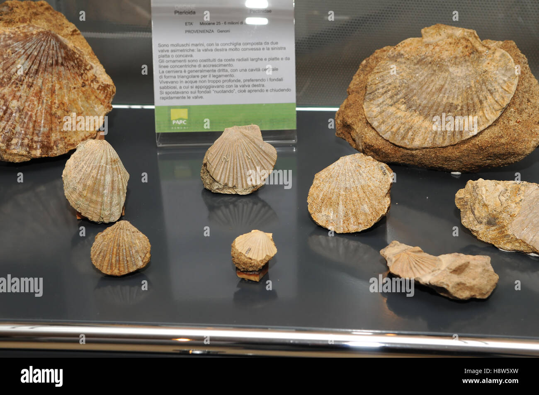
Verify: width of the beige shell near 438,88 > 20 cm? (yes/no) no
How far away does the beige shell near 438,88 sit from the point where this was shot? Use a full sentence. From where the picture was taken, the beige shell near 438,88 is about 76.3 cm away.
